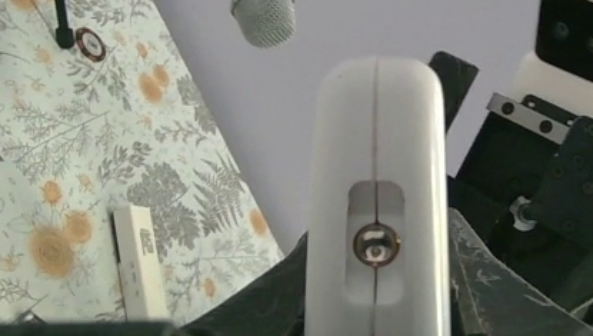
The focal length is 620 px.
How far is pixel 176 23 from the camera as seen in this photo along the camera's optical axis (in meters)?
0.903

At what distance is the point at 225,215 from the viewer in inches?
32.53

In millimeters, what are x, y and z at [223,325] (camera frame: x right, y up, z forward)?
(-9, -20, 81)

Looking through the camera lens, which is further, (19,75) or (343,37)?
(343,37)

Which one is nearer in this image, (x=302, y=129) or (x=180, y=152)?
(x=180, y=152)

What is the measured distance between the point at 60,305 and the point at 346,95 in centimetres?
52.0

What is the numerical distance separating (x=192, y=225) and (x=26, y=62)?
0.250 m

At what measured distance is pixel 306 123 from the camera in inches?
35.05

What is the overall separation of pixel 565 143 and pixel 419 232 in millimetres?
198

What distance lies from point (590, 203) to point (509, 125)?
58 mm

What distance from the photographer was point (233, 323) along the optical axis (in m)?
0.081

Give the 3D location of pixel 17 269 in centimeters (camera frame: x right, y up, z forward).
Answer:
(-21.3, -7.8, 52.7)

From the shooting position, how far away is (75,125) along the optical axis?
647 millimetres

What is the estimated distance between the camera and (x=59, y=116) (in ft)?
2.080

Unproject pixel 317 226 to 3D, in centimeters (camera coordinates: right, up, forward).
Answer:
(0.3, -0.7, 7.9)

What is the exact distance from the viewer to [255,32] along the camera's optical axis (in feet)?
1.565

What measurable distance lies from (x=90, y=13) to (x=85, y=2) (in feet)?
0.046

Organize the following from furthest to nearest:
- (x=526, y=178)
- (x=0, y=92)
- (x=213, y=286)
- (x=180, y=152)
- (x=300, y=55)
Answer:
(x=300, y=55) → (x=180, y=152) → (x=213, y=286) → (x=0, y=92) → (x=526, y=178)

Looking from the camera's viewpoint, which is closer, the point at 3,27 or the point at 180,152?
the point at 3,27

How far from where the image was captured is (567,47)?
0.257 meters

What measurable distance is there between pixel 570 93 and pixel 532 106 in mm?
19

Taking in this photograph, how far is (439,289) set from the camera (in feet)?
0.243

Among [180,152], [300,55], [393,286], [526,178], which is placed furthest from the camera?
[300,55]
